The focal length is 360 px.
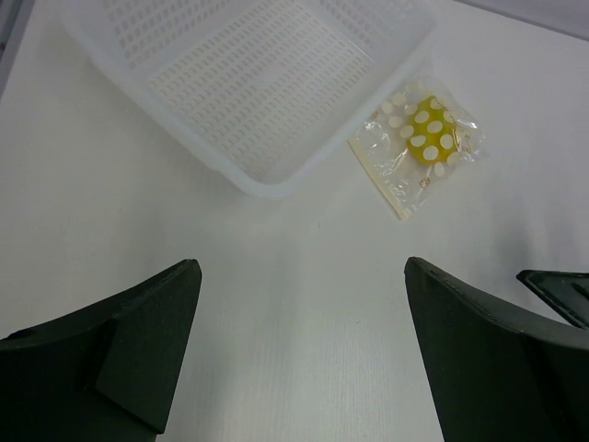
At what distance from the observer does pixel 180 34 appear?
432 millimetres

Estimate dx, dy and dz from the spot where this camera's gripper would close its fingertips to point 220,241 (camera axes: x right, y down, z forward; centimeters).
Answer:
(-8.5, 0.2, 23.5)

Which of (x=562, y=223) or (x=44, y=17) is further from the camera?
(x=562, y=223)

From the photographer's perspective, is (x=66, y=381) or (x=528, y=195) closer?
(x=66, y=381)

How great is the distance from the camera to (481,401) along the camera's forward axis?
0.285ft

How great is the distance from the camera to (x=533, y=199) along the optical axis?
510mm

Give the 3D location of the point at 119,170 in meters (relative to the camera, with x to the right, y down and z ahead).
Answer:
(-0.191, -0.054, 0.378)

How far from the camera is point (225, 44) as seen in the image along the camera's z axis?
45.0 centimetres

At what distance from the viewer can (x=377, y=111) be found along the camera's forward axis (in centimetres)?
48.5

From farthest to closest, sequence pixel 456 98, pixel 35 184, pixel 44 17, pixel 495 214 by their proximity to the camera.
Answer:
pixel 456 98 > pixel 495 214 > pixel 44 17 > pixel 35 184

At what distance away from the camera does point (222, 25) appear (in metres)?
0.457

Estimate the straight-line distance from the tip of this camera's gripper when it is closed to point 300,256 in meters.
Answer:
0.253

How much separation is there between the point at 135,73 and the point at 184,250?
0.699ft

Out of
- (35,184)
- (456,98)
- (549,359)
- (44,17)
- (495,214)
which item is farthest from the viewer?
(456,98)

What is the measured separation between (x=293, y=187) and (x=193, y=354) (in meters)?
0.189

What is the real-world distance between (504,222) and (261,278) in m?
0.341

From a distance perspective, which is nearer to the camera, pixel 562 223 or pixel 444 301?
pixel 444 301

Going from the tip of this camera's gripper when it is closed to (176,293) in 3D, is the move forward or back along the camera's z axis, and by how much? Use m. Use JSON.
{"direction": "back", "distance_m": 0.026}

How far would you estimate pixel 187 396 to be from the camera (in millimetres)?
336

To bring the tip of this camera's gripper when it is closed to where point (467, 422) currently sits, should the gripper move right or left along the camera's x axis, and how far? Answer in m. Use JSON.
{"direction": "right", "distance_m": 0.044}

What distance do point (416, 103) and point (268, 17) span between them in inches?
9.24

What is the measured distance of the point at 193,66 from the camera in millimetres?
430

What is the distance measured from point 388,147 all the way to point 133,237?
1.071 feet

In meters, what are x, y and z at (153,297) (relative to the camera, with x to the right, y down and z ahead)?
(-0.043, 0.022, 0.105)

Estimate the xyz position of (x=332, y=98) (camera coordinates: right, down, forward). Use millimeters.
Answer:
(44, -160, 469)

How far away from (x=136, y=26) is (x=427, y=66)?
39.8 cm

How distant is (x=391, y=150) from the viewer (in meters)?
0.472
